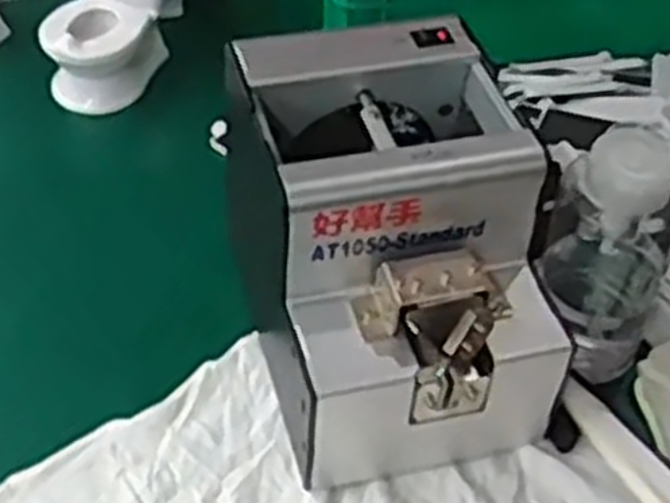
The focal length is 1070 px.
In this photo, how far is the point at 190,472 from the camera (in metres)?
0.52

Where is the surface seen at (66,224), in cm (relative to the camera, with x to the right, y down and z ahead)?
(-16.5, -1.7, 65.3)

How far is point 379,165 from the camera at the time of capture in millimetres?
473

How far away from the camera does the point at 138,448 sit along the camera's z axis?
0.53m

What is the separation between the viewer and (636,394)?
0.56 metres

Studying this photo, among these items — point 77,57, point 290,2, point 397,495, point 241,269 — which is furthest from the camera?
point 290,2

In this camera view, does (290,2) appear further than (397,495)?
Yes

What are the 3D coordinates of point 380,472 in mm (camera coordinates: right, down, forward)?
(22, 107, 526)

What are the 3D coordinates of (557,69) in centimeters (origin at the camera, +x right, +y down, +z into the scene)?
(15.0, -12.3, 71.4)

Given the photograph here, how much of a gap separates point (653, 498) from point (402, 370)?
145mm

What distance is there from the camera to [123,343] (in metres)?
0.59

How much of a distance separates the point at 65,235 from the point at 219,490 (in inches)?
8.30

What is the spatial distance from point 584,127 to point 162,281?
26.7 cm

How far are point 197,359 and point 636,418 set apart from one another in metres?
0.23

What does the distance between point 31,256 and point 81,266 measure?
32mm

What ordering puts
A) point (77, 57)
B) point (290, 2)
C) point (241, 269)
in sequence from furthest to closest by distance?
1. point (290, 2)
2. point (77, 57)
3. point (241, 269)

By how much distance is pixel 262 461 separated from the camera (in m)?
0.53

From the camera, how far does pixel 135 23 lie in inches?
27.60

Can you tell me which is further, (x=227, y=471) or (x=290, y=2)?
(x=290, y=2)

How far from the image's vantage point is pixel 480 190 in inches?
19.11

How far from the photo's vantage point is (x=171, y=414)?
0.54 meters

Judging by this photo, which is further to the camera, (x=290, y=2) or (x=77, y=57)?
(x=290, y=2)

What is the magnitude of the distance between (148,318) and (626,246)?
0.26 m
